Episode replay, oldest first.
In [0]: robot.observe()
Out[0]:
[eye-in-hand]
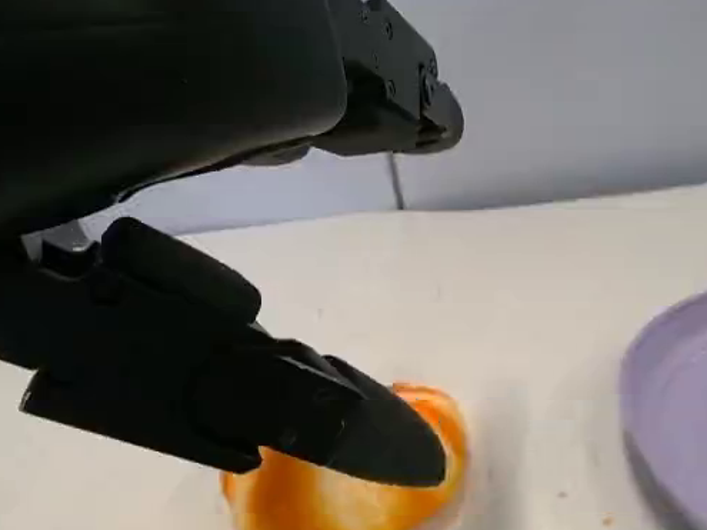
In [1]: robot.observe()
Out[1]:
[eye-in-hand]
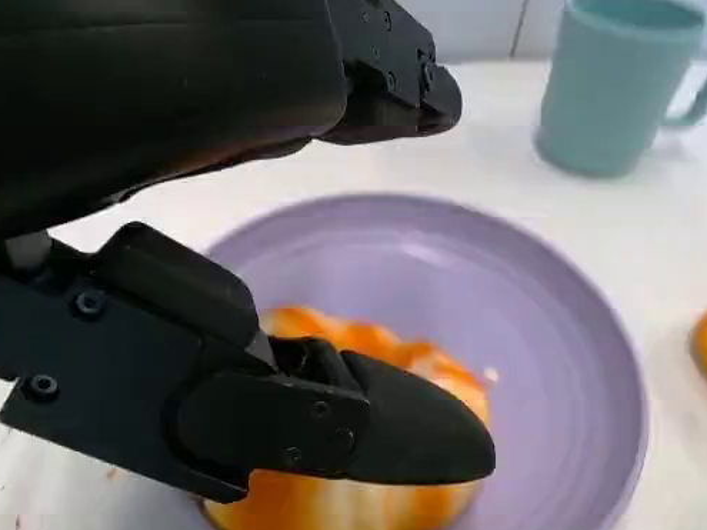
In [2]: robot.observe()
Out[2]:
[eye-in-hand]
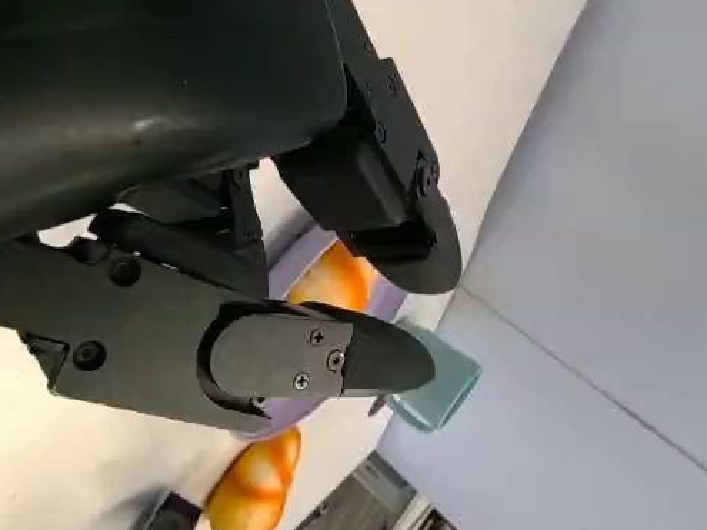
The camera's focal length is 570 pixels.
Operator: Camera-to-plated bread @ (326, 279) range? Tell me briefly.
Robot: Close to 33.3 centimeters.
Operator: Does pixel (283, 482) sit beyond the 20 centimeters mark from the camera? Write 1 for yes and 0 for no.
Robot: 1
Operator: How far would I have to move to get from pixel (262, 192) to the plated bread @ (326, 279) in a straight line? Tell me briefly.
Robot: I'd say 7.8 centimeters.
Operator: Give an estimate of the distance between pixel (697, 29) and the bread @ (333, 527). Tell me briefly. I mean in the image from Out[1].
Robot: Approximately 31.8 centimeters.
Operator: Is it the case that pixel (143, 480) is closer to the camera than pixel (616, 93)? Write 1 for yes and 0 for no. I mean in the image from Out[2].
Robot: 1
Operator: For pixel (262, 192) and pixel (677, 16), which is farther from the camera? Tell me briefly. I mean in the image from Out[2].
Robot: pixel (677, 16)
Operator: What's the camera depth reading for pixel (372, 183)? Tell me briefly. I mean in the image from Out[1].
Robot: 35.7 centimeters or so.
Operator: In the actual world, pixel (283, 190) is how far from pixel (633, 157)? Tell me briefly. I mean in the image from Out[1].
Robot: I get 22.7 centimeters.
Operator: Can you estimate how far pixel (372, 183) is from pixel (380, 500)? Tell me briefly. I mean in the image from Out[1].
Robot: approx 22.5 centimeters
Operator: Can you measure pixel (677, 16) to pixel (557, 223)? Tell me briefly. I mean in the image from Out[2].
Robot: Around 22.0 centimeters.
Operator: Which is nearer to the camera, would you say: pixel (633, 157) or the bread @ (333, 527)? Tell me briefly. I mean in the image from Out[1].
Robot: Should be the bread @ (333, 527).
